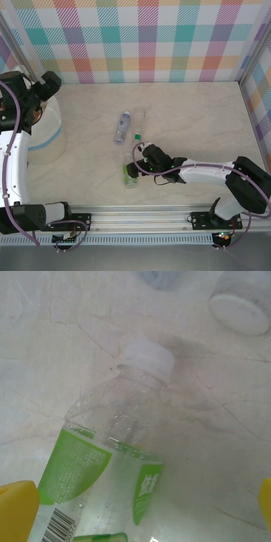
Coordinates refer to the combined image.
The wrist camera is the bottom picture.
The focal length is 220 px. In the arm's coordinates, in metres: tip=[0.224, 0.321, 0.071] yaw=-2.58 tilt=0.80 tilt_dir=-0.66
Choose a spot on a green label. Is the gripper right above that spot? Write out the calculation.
Green label: at (101, 468)
Spot straight below the gripper: (176, 484)
Error right in the image ≈ -0.023 m
Error up in the image ≈ 0.009 m
Image right, in the arm's axes = (cos(yaw), sin(yaw)) = (cos(-2.58), sin(-2.58)) = (-0.846, -0.533)
Image up, in the arm's axes = (-sin(yaw), cos(yaw)) = (0.533, -0.846)
Move = error right * image right + error up * image up = -0.023 * (-0.846, -0.533) + 0.009 * (0.533, -0.846) = (0.024, 0.005) m
Goal = tip + move = (0.224, 0.321) + (0.024, 0.005) = (0.248, 0.326) m
Distance to move = sqrt(0.024^2 + 0.005^2) = 0.025 m
Lined up (within 0.02 m)? 0.025 >= 0.02, so no
